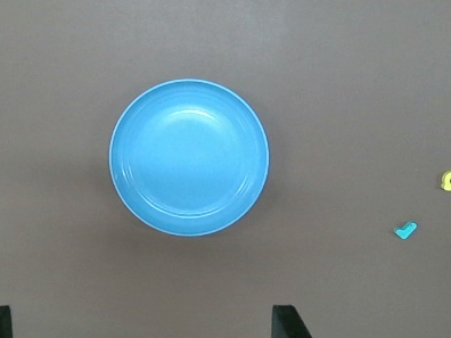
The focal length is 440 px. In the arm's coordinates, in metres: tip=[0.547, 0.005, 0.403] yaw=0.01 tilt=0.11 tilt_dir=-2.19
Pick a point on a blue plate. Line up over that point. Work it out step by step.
Blue plate: at (188, 149)
Where the gripper would land: (183, 141)
Gap right in the image ~ 0.007 m
Gap up in the image ~ -0.010 m
Image right, in the arm's axes = (cos(yaw), sin(yaw)) = (cos(0.01), sin(0.01)) = (1.000, 0.010)
Image up, in the arm's axes = (-sin(yaw), cos(yaw)) = (-0.010, 1.000)
Move = gap right * image right + gap up * image up = 0.007 * (1.000, 0.010) + (-0.010) * (-0.010, 1.000) = (0.007, -0.010) m
Target = tip + move = (0.547, 0.005) + (0.007, -0.010) = (0.554, -0.005) m
Length of the move = sqrt(0.007**2 + (-0.010)**2) = 0.012 m
Lined up already (within 0.02 m)? 0.012 < 0.02, so yes
